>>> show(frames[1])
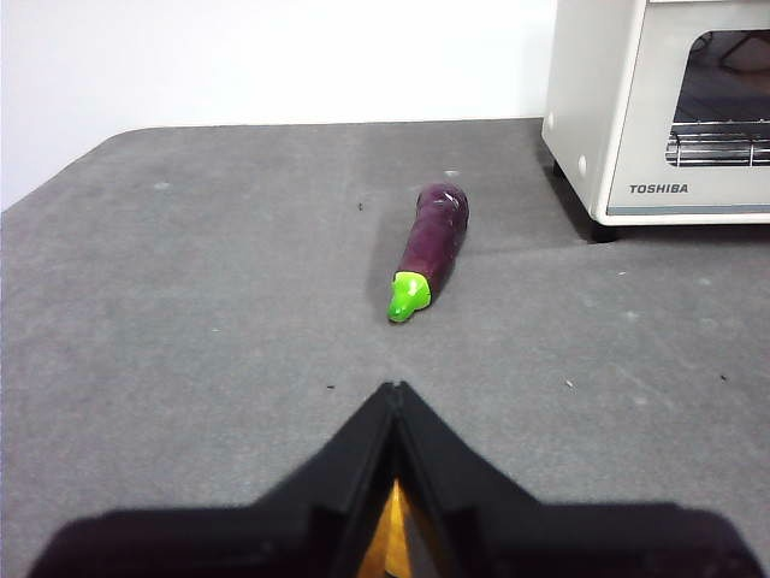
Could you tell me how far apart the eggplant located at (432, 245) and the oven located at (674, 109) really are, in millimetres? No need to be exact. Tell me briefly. Roughly 183 mm in a straight line.
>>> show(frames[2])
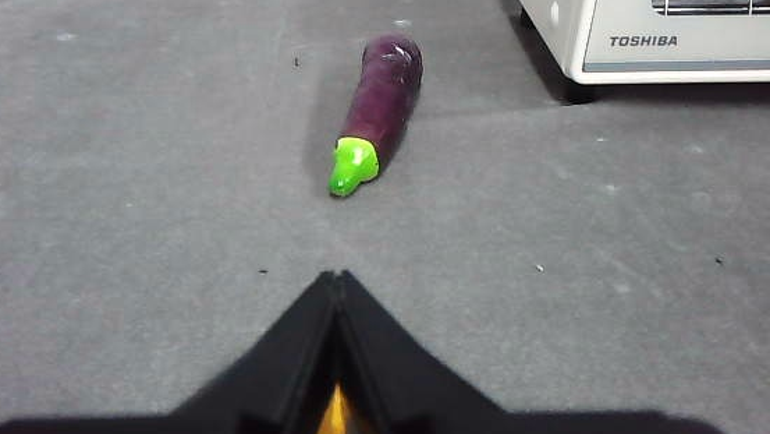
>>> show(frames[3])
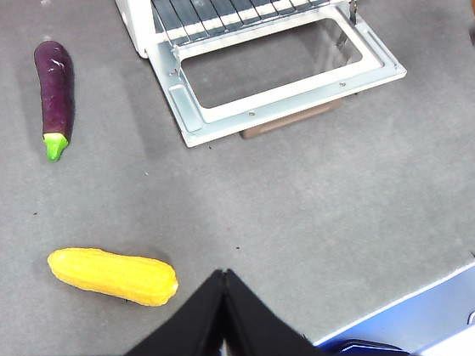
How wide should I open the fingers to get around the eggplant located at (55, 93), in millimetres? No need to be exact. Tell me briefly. Close to 42 mm.
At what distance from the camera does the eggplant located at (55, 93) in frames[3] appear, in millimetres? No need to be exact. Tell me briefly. It's 478 mm away.
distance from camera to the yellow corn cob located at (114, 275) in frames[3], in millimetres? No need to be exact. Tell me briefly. 378 mm or so.
